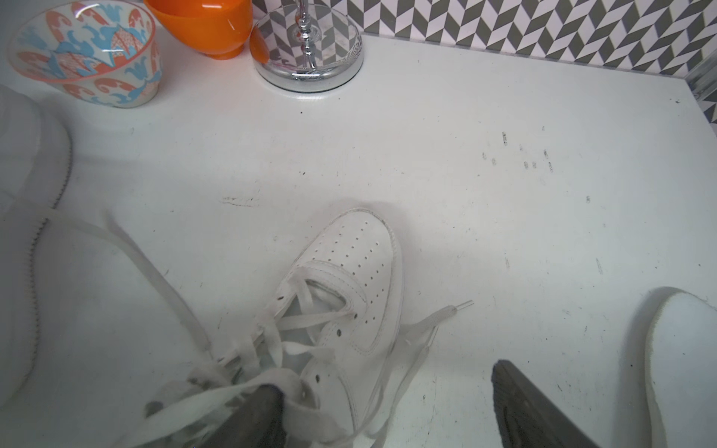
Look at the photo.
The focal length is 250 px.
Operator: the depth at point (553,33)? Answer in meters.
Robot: It's 0.371 m away.
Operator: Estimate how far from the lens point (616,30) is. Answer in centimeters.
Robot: Close to 36.2 cm.
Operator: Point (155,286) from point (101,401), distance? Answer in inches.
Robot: 3.1 in
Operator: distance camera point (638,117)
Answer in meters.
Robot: Roughly 0.373 m.
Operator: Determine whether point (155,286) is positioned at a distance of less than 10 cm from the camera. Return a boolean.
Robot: False
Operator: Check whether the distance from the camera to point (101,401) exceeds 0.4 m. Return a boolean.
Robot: False
